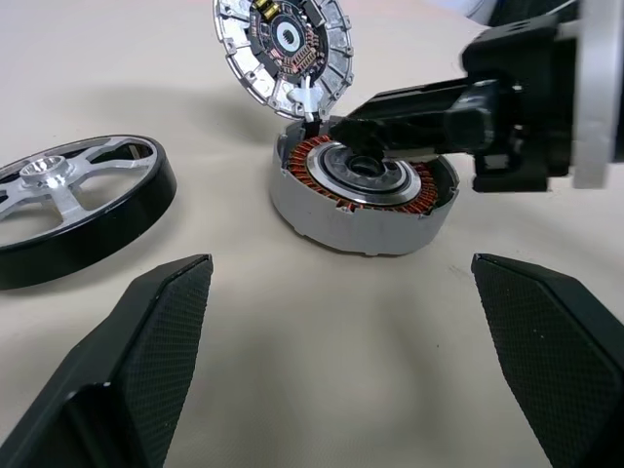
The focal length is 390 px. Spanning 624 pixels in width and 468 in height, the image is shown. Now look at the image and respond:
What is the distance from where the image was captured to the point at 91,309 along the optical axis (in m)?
0.133

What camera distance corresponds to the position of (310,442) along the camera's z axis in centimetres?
10.9

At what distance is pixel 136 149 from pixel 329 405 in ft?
0.423

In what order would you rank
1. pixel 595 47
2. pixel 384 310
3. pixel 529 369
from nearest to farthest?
pixel 529 369
pixel 595 47
pixel 384 310

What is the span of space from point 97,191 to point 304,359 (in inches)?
4.92

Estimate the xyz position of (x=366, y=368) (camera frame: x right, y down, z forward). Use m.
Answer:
(0.019, 0.046, 0.131)

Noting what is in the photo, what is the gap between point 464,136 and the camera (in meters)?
0.111

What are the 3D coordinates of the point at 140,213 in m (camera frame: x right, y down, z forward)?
(-0.059, -0.008, 0.132)

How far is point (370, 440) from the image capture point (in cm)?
11.3

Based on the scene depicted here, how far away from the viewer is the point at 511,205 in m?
0.234

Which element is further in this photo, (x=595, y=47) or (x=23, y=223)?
(x=23, y=223)

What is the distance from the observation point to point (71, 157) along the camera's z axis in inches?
6.42

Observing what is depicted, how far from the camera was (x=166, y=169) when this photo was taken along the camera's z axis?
0.147 m

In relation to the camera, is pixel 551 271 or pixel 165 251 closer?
pixel 551 271

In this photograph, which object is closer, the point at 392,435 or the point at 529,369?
the point at 529,369

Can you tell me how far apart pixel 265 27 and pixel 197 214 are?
10.5 centimetres

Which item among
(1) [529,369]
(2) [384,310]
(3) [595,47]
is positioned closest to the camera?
(1) [529,369]

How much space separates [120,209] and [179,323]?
65 millimetres

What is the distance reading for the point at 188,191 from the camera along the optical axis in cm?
19.0

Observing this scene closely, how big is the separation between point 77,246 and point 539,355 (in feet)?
0.425

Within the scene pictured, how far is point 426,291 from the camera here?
0.168 metres

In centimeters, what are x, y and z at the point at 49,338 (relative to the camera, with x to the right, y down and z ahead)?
(-8.5, 3.4, 12.2)
